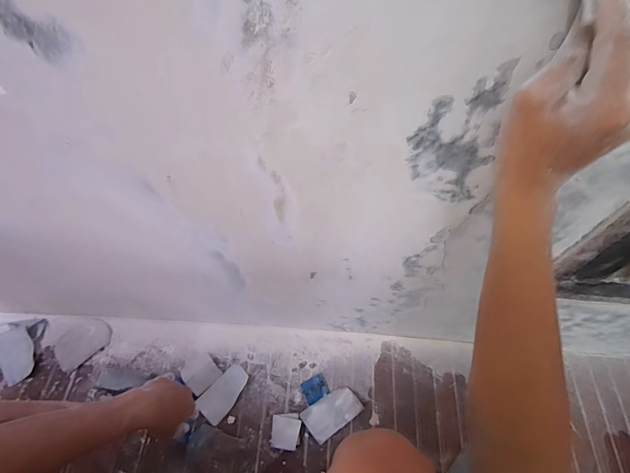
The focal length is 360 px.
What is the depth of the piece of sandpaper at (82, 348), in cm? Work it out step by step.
Edges: (56, 360), (107, 323)
True size ≈ 12.0 cm
Apparent size = √((107 − 56)² + (360 − 323)²) = 63 px
Depth = focal length × true size ÷ apparent size = 360 × 12.0 ÷ 63 = 68.6 cm
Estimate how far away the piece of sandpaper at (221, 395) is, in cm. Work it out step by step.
Edges: (203, 416), (246, 372)
True size ≈ 11.3 cm
Apparent size = √((246 − 203)² + (416 − 372)²) = 62 px
Depth = focal length × true size ÷ apparent size = 360 × 11.3 ÷ 62 = 65.6 cm
